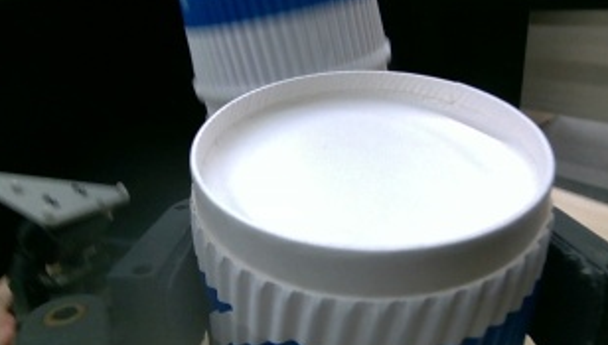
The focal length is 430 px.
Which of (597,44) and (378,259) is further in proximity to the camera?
(597,44)

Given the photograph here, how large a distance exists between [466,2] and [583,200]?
3.567ft

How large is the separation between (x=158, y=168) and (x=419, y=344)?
1.35 m

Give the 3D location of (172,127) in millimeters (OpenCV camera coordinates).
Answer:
(-395, -136, 1316)

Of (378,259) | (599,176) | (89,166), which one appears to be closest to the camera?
(378,259)

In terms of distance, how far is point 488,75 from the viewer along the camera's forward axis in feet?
4.73

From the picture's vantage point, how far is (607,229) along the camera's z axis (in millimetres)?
426

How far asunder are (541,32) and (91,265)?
1810 mm

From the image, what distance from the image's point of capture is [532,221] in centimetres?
6.1

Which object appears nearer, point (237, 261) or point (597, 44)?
point (237, 261)

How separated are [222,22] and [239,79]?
0.78 inches

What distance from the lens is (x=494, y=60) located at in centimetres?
141.2

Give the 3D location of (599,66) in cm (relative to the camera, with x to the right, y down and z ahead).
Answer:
(105.3, -38.1, 150.1)

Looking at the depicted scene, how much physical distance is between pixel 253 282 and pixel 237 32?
0.11 m

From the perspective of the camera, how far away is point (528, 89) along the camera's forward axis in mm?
1750

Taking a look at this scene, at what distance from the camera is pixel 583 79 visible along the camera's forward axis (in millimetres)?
1556

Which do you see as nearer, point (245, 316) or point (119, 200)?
point (245, 316)

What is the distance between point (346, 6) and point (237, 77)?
45 mm

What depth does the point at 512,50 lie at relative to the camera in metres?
1.37

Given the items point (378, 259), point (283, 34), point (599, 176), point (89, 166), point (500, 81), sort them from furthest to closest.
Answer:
point (599, 176)
point (500, 81)
point (89, 166)
point (283, 34)
point (378, 259)

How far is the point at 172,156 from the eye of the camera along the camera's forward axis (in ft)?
4.39

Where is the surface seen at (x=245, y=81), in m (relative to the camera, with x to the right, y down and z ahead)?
(-0.020, -0.031, 0.152)

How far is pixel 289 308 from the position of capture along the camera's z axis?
59 mm
